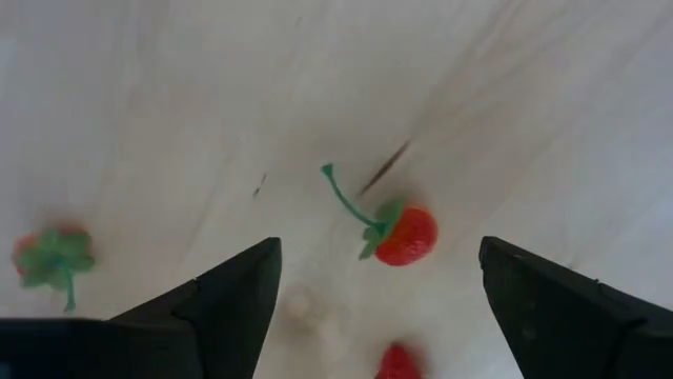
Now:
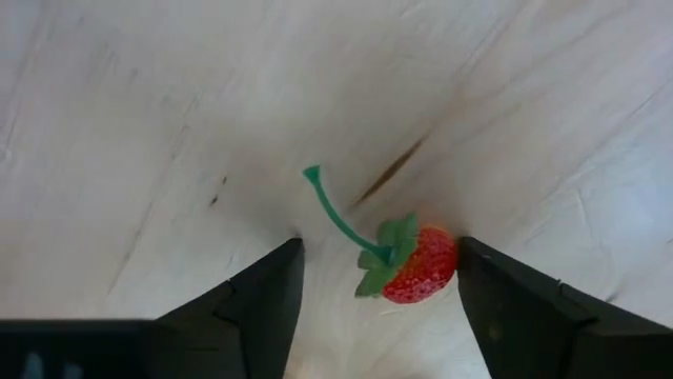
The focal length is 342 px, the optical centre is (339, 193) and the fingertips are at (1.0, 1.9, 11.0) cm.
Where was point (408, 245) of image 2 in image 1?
[398, 220]
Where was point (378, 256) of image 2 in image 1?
[376, 229]
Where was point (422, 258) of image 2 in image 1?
[406, 229]
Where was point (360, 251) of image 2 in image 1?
[365, 227]
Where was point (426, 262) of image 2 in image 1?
[409, 233]
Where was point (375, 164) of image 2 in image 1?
[374, 162]
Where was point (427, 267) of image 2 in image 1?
[411, 236]
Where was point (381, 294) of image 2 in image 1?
[377, 257]
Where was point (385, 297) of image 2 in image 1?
[380, 260]
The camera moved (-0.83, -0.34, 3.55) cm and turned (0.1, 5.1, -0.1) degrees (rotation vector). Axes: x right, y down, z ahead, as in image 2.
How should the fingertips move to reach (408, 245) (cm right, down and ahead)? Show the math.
Same point in image 1: (398, 220)
Lens distortion: small
With the camera's turn undone = (398, 220) rotated by (-0.1, -5.1, 0.1) degrees = (367, 220)
Parallax in x = 367 − 408 = -41 px
Pixels from centre = 367 − 339 = 28 px
Depth = (focal length × move right − pixels from centre × move ahead) ÷ parallax = (342 × (-0.83) − 28 × 3.55) ÷ (-41) = (-283.86 − 99.4) ÷ (-41) = -383.26 ÷ (-41) = 9.3 cm
Right of the camera = (x − centre x) × depth ÷ focal length = (408 − 339) × 9.3 ÷ 342 = 1.9 cm
Down from the camera = (y − centre y) × depth ÷ focal length = (245 − 193) × 9.3 ÷ 342 = 1.4 cm
Offset = (right, down, depth) − fingertips = (1.9, 1.4, 9.3) − (1.0, 1.9, 11.0) = (0.9, -0.5, -1.7) cm
Between the fingers? yes
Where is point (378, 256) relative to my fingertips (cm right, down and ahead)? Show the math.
Same point in image 1: (376, 229)
Lens distortion: small
With the camera's turn undone = (376, 229) rotated by (-0.1, -5.1, 0.1) degrees = (345, 229)
Parallax in x = 345 − 378 = -33 px
Pixels from centre = 345 − 339 = 6 px
Depth = (focal length × move right − pixels from centre × move ahead) ÷ parallax = (342 × (-0.83) − 6 × 3.55) ÷ (-33) = (-283.86 − 21.3) ÷ (-33) = -305.16 ÷ (-33) = 9.2 cm
Right of the camera = (x − centre x) × depth ÷ focal length = (378 − 339) × 9.2 ÷ 342 = 1.0 cm
Down from the camera = (y − centre y) × depth ÷ focal length = (256 − 193) × 9.2 ÷ 342 = 1.7 cm
Offset = (right, down, depth) − fingertips = (1.0, 1.7, 9.2) − (1.0, 1.9, 11.0) = (0.0, -0.2, -1.8) cm
Between the fingers? yes
